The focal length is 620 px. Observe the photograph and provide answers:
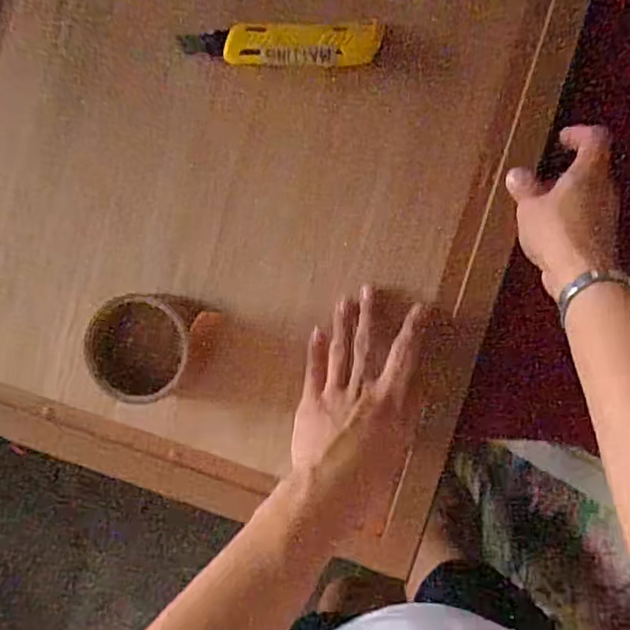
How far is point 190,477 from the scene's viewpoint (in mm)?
534

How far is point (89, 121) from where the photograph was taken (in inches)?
21.19

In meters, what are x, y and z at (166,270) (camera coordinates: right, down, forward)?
(-0.126, -0.037, 0.528)

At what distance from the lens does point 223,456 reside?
1.718ft

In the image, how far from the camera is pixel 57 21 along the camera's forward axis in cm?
54.2

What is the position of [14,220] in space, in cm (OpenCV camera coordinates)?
(-26.5, -8.3, 54.7)

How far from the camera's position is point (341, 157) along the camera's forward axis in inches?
20.09

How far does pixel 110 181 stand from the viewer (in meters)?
0.539

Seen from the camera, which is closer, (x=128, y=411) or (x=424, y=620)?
(x=424, y=620)

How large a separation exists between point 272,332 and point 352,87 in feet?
0.687

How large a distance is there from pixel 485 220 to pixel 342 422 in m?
0.202

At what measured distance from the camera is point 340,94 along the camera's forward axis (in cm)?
50.5

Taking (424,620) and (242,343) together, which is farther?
(242,343)

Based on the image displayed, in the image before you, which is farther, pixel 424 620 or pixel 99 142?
pixel 99 142

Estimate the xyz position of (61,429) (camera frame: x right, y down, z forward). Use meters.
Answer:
(-0.223, 0.101, 0.548)

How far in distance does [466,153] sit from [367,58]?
11.0 centimetres

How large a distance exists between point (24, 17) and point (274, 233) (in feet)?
0.969

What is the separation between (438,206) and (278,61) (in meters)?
0.176

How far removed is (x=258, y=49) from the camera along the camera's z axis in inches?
20.01

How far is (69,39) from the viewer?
53.9 cm

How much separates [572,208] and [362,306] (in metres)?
0.170
